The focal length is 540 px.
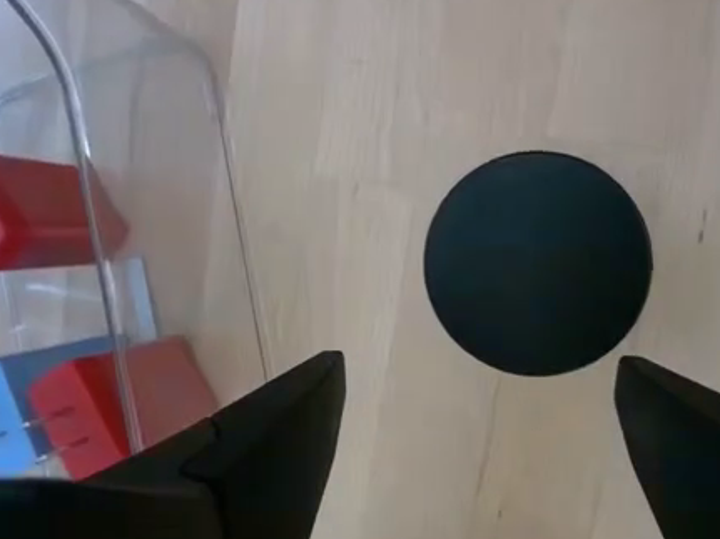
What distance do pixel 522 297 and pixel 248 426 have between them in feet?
0.200

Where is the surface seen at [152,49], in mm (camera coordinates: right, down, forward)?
(-93, -101, 262)

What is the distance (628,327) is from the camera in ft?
0.330

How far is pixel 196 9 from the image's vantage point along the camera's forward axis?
9.94 inches

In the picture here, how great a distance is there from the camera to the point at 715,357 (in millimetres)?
178

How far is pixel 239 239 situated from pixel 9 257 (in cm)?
8.7

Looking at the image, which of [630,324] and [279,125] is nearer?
[630,324]

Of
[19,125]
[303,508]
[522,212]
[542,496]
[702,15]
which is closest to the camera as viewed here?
[303,508]

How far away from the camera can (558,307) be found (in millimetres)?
105

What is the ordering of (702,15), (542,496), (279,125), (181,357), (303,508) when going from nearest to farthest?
1. (303,508)
2. (702,15)
3. (542,496)
4. (279,125)
5. (181,357)

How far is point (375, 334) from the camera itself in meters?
0.229

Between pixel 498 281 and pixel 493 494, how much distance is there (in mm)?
138

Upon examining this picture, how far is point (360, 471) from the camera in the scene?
0.770ft

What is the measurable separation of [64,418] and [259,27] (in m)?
0.175

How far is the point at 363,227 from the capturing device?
22.8 cm

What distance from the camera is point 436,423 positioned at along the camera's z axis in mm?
220

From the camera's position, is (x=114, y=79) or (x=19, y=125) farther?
(x=19, y=125)

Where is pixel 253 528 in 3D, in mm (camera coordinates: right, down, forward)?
(-13, 32, 69)

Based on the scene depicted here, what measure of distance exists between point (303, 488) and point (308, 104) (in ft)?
0.598

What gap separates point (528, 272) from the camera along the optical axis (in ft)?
0.352

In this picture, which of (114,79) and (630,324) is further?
(114,79)

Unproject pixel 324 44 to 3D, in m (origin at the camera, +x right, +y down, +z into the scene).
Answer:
(-0.014, -0.094, 0.230)

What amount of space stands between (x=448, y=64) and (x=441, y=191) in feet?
0.162
